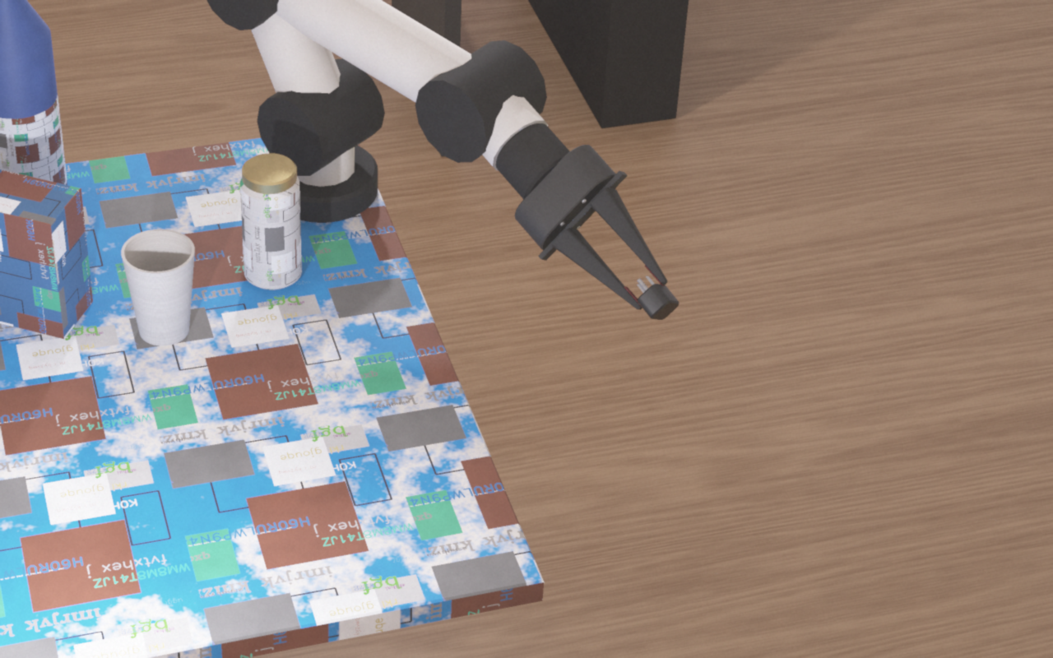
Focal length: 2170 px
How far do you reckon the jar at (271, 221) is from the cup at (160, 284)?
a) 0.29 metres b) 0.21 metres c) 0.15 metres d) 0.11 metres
c
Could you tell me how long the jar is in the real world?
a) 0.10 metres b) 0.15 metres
b
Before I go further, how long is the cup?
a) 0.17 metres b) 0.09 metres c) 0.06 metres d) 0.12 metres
d
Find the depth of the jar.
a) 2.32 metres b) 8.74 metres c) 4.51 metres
a
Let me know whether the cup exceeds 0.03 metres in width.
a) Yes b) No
a
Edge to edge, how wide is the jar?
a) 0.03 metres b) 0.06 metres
b
